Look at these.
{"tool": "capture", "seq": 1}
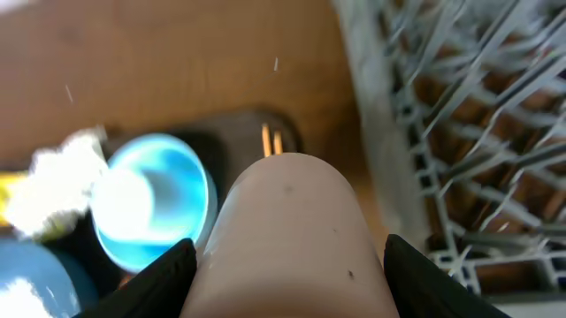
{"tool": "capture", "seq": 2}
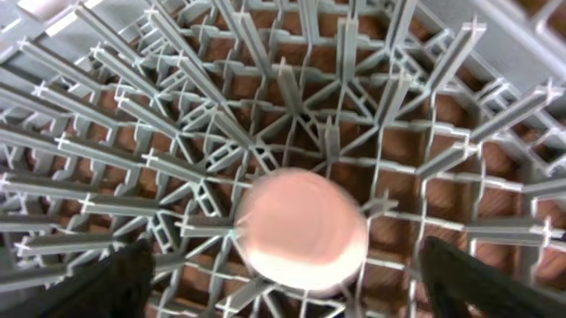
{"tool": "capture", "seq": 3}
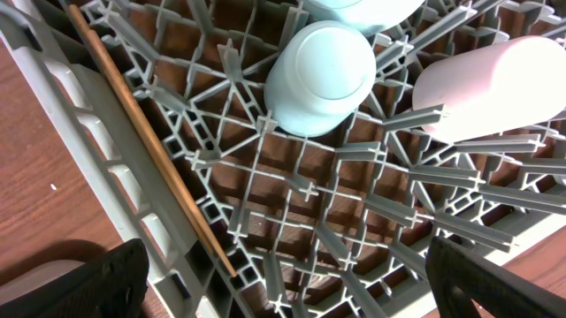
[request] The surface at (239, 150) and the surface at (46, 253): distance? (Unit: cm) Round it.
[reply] 20 centimetres.
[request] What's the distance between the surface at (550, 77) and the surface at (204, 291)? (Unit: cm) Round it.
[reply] 28 centimetres.
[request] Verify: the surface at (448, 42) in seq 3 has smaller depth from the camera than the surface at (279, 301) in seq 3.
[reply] Nope.
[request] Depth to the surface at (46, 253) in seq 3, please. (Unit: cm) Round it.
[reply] 26 centimetres.
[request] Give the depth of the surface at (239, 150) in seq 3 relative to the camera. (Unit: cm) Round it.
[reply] 27 centimetres.
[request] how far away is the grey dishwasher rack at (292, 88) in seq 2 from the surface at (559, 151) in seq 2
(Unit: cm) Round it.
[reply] 21 centimetres.
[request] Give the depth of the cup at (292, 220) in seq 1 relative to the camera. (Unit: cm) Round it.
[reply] 9 centimetres.
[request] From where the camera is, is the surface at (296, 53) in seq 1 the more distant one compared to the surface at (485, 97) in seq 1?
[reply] Yep.
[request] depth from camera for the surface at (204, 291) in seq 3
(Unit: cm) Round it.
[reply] 21 centimetres.
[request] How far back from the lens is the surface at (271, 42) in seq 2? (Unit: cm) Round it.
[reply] 27 centimetres.
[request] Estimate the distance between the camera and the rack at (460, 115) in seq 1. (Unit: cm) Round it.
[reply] 26 centimetres.
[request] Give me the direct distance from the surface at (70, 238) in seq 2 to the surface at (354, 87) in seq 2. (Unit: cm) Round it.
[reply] 26 centimetres.
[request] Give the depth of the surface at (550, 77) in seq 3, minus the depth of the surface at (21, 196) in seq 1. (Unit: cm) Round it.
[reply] -13 centimetres.
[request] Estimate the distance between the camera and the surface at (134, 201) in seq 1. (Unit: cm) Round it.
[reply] 22 centimetres.
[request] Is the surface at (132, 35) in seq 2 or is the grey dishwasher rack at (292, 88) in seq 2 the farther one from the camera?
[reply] The surface at (132, 35) in seq 2.
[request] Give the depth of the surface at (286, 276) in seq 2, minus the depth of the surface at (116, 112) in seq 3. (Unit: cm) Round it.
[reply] -9 centimetres.
